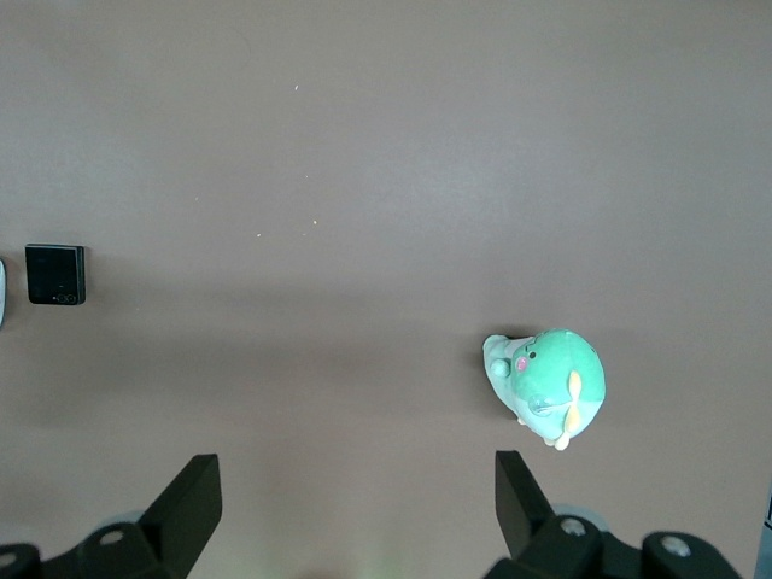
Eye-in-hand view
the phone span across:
80 millimetres.
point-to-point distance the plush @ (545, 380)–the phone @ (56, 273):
660 millimetres.
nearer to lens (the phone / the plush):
The plush.
